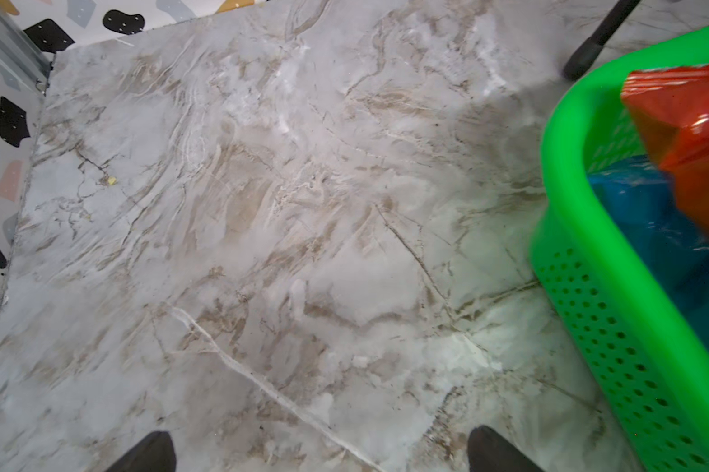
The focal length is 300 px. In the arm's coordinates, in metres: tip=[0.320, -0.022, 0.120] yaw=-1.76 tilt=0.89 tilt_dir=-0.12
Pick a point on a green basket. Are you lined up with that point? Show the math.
Green basket: at (664, 363)
Spot straight below the gripper: (335, 424)
Gap right in the image ≈ 0.123 m
Gap up in the image ≈ 0.022 m
Image right, in the arm's axes = (cos(yaw), sin(yaw)) = (cos(-1.76), sin(-1.76)) = (-0.188, -0.982)
Image up, in the arm's axes = (-sin(yaw), cos(yaw)) = (0.982, -0.188)
Move = gap right × image right + gap up × image up = 0.123 × (-0.188, -0.982) + 0.022 × (0.982, -0.188) = (-0.002, -0.125) m
New position = tip + move = (0.320, -0.022) + (-0.002, -0.125) = (0.318, -0.147) m
Distance to move = √((-0.002)² + (-0.125)²) = 0.125 m
Lined up (within 0.02 m)? 0.125 ≥ 0.02, so no
